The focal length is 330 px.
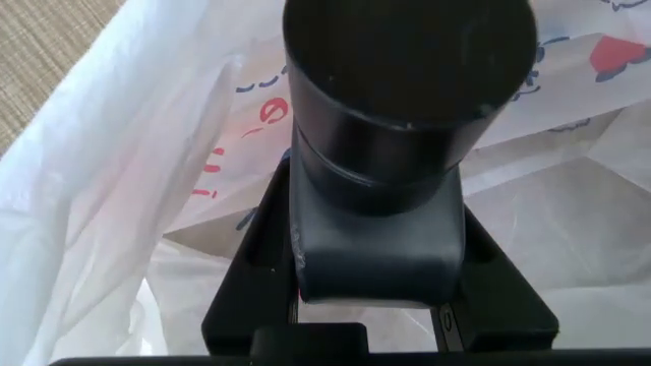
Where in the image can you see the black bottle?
(397, 132)

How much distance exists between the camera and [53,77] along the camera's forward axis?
0.16 m

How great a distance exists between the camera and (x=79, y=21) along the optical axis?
0.549ft

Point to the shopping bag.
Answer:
(122, 173)
